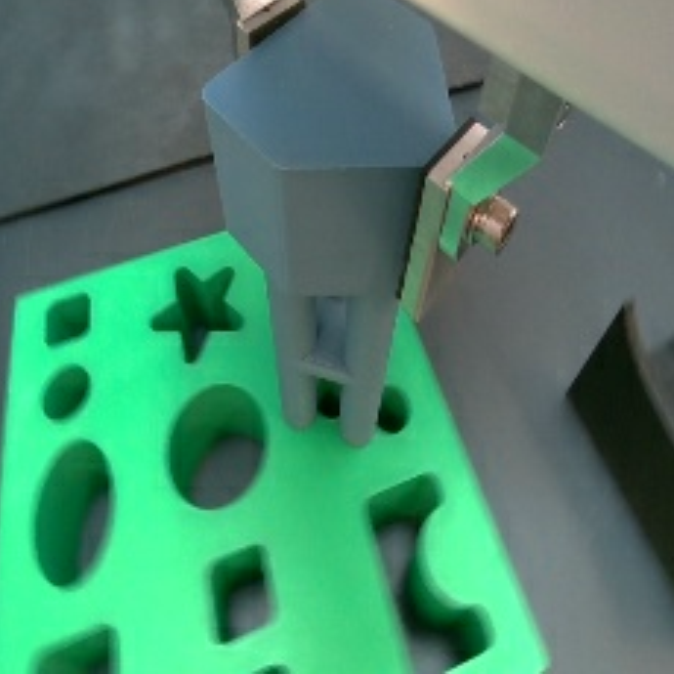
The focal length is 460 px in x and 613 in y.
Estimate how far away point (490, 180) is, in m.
0.10
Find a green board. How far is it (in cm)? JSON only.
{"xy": [127, 382], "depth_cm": 25.7}
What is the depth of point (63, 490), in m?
0.25
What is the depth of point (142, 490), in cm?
22.9
